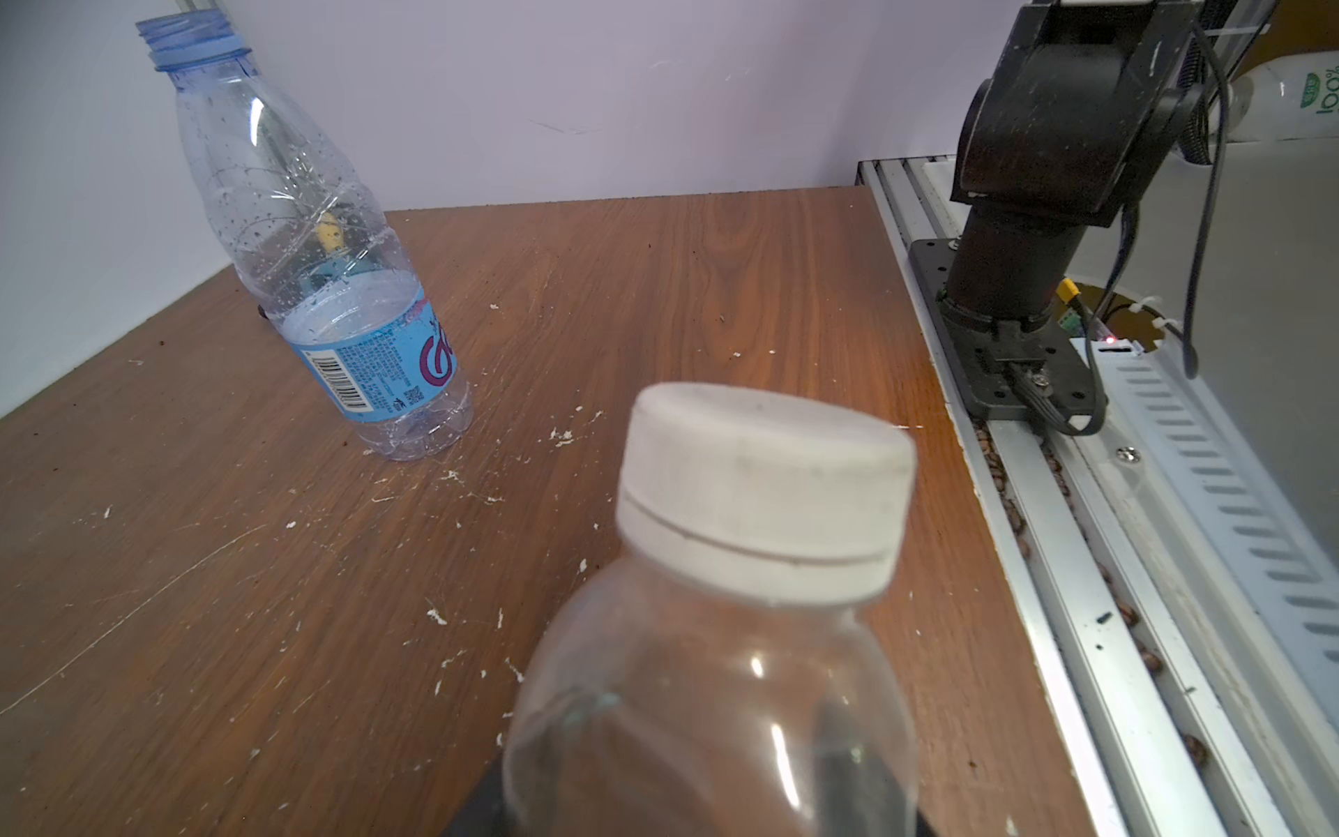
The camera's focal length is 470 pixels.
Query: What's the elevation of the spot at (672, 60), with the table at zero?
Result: Roughly 0.115 m
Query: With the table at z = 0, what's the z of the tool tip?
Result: Roughly 0.097 m
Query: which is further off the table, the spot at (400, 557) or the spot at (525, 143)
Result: The spot at (525, 143)
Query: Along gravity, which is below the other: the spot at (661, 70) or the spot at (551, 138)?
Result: The spot at (551, 138)
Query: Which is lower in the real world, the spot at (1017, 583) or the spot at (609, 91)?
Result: The spot at (1017, 583)
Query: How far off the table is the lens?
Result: Roughly 0.200 m
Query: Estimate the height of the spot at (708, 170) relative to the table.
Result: Roughly 0.017 m
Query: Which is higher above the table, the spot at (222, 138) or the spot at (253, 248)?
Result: The spot at (222, 138)
